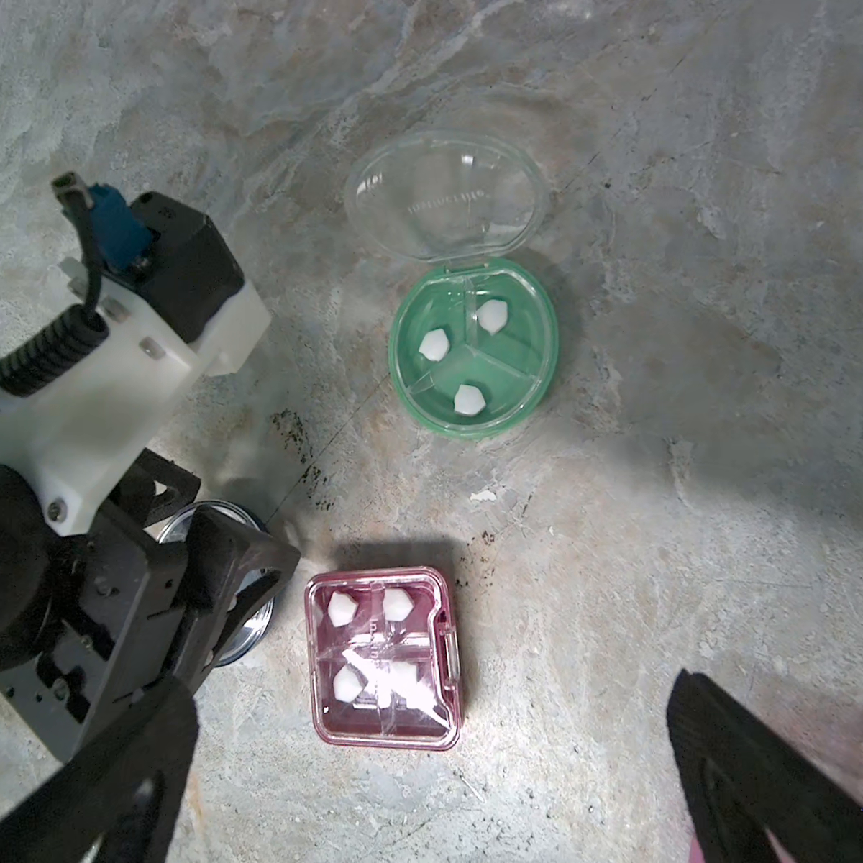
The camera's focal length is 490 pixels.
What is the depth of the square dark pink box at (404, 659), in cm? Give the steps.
True size ≈ 6.7 cm
Opposite edges: (310, 665), (458, 656)
Size in the image = sqrt((458 - 310)^2 + (665 - 656)^2) = 148 px
Distance = focal length * true size / size in the image = 490 * 6.7 / 148 = 22.2 cm
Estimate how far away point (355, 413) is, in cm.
24.0
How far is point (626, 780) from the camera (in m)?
0.189
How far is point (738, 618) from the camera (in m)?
0.183
